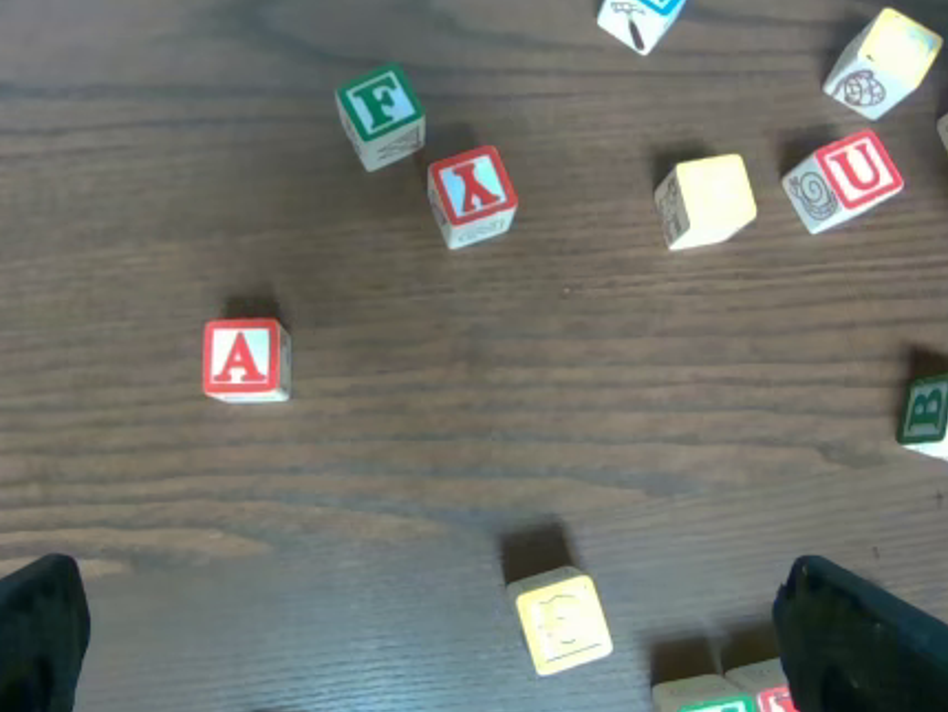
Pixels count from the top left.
Does the yellow-faced cube near x=556, y=596 fit in 0.72 inches of space side to side?
nope
For this image, determine the depth of the red-lettered cube near x=248, y=356. (in inches) Leave out the unit.
11.2
teleop here, will the red-lettered cube near x=248, y=356 fit between the pads at 0.6 inches open?
nope
